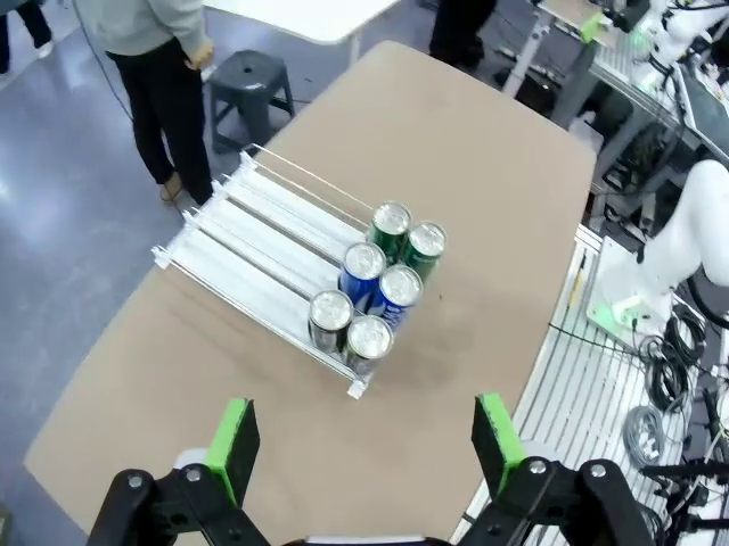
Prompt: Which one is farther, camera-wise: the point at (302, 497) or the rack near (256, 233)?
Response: The rack near (256, 233).

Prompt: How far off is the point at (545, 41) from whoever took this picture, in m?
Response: About 2.704 meters.

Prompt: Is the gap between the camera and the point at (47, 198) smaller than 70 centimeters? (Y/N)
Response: N.

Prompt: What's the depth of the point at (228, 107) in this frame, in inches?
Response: About 66.5 inches.

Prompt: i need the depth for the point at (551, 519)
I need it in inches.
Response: About 3.4 inches.

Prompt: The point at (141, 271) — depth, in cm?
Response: About 151.4 centimeters.

